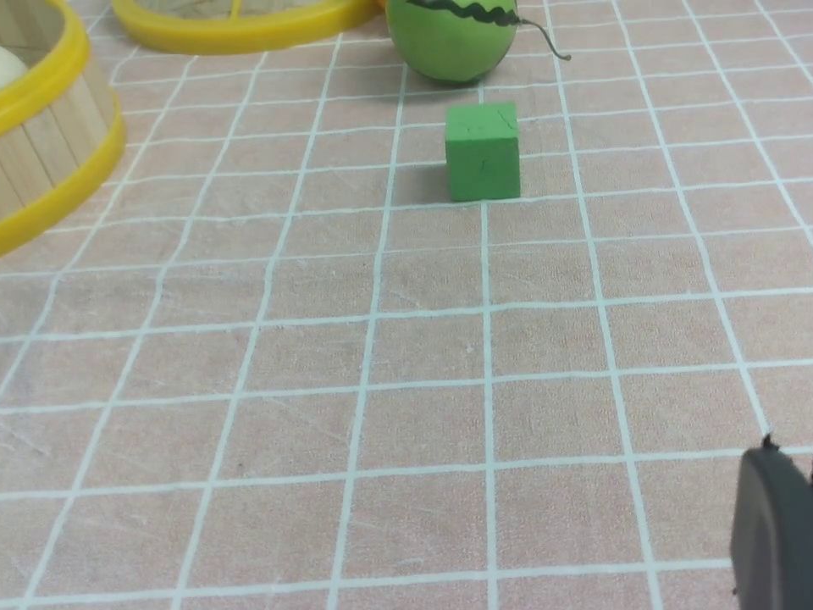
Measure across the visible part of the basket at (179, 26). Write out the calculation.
Actual size: about 15.8 cm
Edge pixels: (124, 27), (353, 27)
Size in the image = 353 - 124 = 229 px
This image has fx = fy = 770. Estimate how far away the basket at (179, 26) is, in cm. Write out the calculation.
Depth = focal length * actual size / size in the image = 770 * 15.8 / 229 = 53.1 cm
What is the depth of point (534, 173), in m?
0.395
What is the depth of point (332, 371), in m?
0.304
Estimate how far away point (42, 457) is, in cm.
28.3
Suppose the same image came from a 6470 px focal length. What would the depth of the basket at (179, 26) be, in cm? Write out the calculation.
Depth = focal length * actual size / size in the image = 6470 * 15.8 / 229 = 446.4 cm
